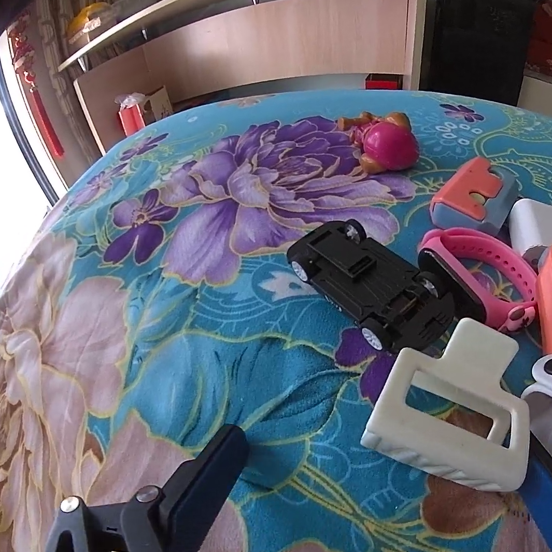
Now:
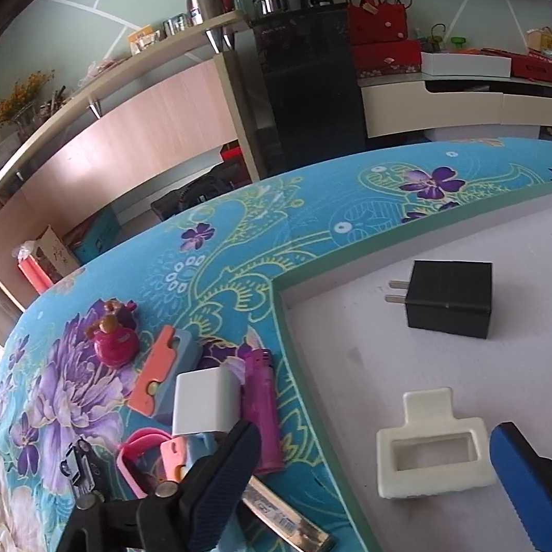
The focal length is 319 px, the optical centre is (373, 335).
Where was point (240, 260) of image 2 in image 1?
[525, 150]
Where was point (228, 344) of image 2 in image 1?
hidden
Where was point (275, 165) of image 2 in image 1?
hidden
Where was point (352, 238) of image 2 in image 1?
out of view
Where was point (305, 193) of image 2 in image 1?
out of view
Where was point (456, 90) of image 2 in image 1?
out of view
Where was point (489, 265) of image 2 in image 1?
out of view
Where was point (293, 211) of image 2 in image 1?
out of view
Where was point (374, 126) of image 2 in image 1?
hidden
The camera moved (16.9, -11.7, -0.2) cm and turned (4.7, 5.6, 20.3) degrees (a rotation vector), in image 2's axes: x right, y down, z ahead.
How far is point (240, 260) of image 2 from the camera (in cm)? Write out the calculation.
Match in image 1: (525, 150)
Lens distortion: too large to triangulate
Depth ≈ 25.8 cm
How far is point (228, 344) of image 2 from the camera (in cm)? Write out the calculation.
Match in image 1: hidden, so can't triangulate
Depth ≈ 21.7 cm
